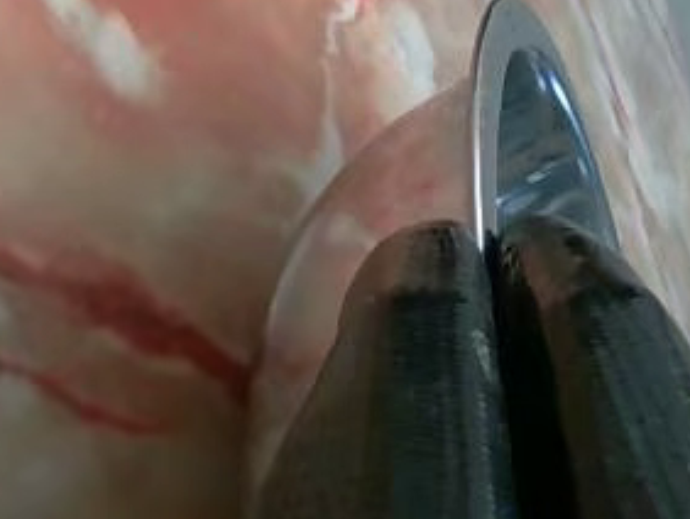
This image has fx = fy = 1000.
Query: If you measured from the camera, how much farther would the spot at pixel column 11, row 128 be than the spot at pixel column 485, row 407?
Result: about 8.2cm
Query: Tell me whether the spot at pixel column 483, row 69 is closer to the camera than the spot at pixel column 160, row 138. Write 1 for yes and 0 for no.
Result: 1
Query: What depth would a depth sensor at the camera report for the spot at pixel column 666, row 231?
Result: about 45.7cm
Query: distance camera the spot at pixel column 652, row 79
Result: about 56.2cm
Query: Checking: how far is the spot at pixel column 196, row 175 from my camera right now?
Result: about 18.0cm
